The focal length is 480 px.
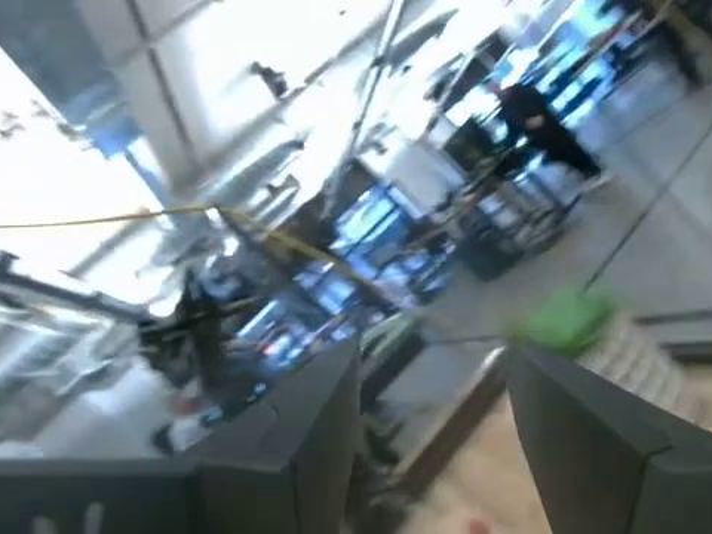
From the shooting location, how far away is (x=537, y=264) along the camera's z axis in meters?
3.908

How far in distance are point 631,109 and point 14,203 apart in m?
4.900

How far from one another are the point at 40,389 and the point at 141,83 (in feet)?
9.067

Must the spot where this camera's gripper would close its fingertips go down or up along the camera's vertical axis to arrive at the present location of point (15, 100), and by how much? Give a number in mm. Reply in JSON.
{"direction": "up", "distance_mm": 982}

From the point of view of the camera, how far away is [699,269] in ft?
6.805

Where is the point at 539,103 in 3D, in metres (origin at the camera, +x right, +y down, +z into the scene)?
(1.603, -1.433, 4.085)

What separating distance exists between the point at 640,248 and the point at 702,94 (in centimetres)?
204.8

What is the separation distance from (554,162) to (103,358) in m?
4.492

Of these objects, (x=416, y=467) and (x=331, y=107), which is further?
(x=331, y=107)

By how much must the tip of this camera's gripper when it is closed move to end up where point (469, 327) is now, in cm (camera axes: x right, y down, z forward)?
(94.3, 48.8, 389.4)

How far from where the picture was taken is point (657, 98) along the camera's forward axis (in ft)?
13.155

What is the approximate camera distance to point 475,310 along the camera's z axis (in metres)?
4.235

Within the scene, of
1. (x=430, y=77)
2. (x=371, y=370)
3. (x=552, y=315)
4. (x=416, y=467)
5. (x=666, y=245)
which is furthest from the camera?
(x=430, y=77)

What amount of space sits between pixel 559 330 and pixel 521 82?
4304 millimetres

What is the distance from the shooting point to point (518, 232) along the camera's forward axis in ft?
14.137

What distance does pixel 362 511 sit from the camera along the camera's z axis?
76.4cm

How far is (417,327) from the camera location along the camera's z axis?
115.3 cm

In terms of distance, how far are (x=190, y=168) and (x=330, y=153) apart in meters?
1.264

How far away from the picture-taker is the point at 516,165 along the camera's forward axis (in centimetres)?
427.7

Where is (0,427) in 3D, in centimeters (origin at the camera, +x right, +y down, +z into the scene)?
(-289.7, 132.0, 415.1)

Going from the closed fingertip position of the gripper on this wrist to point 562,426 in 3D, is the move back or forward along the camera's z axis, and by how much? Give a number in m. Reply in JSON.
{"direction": "back", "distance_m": 0.031}

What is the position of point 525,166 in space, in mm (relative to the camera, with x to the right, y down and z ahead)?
(1537, -904, 4236)

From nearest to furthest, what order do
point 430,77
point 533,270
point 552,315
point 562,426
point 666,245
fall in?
point 562,426 → point 552,315 → point 666,245 → point 533,270 → point 430,77

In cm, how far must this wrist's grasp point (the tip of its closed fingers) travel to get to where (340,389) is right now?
3.5

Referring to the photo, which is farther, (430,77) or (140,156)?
(430,77)

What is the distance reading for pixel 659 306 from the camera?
2123 mm

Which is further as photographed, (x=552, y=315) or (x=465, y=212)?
(x=465, y=212)
